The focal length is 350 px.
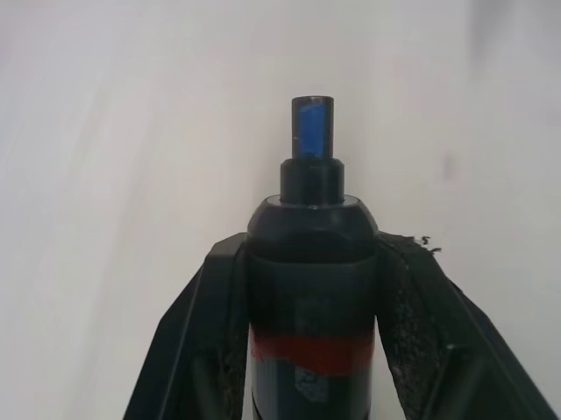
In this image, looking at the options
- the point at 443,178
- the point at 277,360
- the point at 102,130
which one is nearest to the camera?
the point at 277,360

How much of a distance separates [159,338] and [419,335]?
0.05 m

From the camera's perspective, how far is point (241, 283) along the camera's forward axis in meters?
0.08

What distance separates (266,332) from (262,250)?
0.068 feet

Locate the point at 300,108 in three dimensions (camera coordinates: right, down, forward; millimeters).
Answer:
(4, -24, 79)

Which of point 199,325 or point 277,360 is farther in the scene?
point 277,360

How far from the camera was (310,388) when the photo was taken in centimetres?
8.2

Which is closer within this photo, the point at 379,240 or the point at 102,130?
the point at 379,240

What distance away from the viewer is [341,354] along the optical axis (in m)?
0.08

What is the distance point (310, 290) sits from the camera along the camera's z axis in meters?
0.08

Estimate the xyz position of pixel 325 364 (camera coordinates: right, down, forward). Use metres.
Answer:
(0.010, 0.036, 0.080)

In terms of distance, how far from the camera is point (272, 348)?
84 mm

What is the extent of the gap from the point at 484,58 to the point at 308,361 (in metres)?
0.20

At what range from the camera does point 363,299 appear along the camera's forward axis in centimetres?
8.0

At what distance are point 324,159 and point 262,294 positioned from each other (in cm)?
3.5

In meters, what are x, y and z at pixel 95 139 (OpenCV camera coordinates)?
(-0.132, -0.052, 0.246)

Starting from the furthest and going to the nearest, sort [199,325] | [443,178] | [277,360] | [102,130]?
1. [102,130]
2. [443,178]
3. [277,360]
4. [199,325]

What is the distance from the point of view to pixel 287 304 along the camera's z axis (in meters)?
0.08

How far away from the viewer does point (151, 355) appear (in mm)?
61

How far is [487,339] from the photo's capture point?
60 millimetres

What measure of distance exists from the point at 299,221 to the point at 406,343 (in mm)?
33

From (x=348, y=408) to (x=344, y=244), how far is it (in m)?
0.04

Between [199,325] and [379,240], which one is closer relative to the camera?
[199,325]
